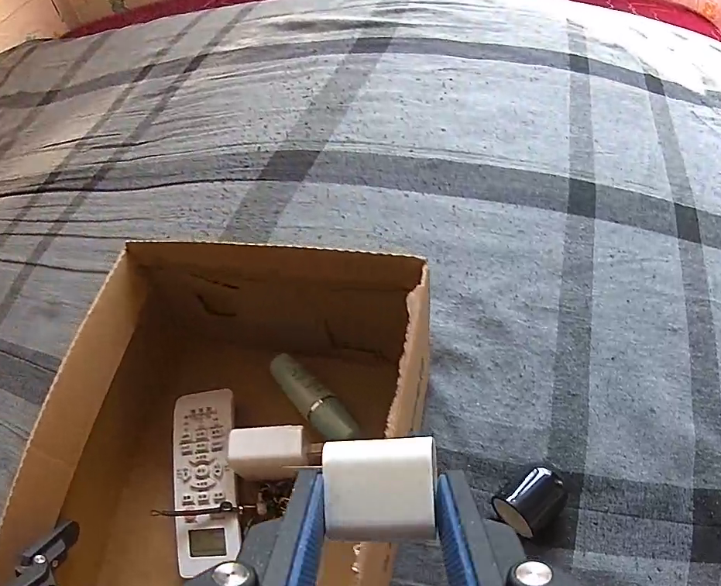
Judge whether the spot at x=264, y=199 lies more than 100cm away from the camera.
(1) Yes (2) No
2
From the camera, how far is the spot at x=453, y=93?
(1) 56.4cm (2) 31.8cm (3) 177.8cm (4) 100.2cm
1
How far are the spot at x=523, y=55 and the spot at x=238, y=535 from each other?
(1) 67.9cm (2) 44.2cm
1
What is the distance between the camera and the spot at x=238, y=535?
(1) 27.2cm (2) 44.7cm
1
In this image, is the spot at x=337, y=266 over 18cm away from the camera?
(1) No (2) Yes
2
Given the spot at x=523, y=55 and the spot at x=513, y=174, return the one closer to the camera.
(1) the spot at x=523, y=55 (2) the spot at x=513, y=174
2
